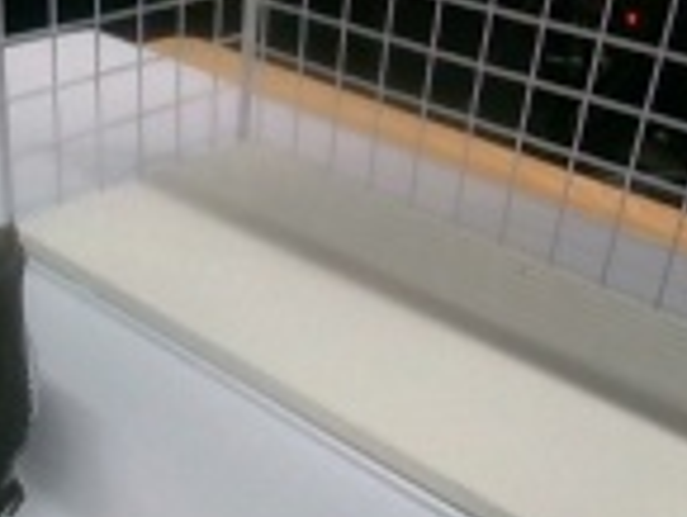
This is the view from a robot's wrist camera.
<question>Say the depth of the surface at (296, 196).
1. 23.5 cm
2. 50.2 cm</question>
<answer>2</answer>
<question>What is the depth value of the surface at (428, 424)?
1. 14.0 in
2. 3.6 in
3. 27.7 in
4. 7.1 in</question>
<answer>1</answer>
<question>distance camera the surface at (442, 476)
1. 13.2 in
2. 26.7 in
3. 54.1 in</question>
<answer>1</answer>
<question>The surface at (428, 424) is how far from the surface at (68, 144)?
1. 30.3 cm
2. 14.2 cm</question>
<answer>1</answer>
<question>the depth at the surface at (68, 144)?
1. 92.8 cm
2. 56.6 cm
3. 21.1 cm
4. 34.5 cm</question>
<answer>2</answer>
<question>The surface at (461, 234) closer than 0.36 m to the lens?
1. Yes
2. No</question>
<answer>2</answer>
